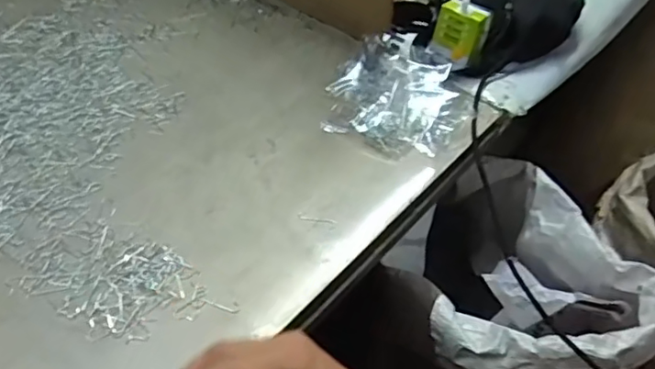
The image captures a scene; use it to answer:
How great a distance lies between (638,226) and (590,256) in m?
0.268

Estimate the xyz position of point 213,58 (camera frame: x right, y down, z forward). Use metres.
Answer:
(-0.133, -0.147, 0.692)

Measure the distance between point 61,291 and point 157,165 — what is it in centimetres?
15.2

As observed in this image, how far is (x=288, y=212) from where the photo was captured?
1.797 ft

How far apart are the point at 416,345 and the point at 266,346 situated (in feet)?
1.352

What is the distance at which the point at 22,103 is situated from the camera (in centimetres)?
61.5

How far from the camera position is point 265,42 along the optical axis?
74.4cm

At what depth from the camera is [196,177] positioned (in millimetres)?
562

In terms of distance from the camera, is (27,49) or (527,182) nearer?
(27,49)

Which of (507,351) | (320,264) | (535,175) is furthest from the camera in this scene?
(535,175)

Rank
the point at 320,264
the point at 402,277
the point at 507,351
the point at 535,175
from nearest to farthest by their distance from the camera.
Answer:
the point at 320,264 < the point at 507,351 < the point at 402,277 < the point at 535,175

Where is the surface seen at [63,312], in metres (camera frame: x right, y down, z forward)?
(-0.200, 0.097, 0.450)

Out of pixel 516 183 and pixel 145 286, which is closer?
pixel 145 286

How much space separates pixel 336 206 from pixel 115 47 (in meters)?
0.348

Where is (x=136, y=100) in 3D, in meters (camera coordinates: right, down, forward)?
(-0.205, -0.090, 0.637)

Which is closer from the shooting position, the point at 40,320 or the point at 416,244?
the point at 40,320

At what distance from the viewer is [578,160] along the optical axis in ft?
4.947

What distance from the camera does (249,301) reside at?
475 mm

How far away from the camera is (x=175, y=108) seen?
2.077 ft

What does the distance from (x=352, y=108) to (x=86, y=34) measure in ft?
1.113

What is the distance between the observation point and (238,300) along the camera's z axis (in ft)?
1.551

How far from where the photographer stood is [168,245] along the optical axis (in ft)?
1.653

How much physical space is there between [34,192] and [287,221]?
0.749 feet
